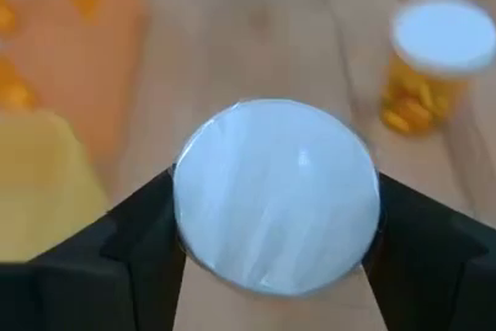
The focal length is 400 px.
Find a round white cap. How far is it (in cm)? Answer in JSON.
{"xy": [276, 182], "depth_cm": 8.7}
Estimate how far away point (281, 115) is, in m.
0.095
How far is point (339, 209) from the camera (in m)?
0.084
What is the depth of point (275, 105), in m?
0.096
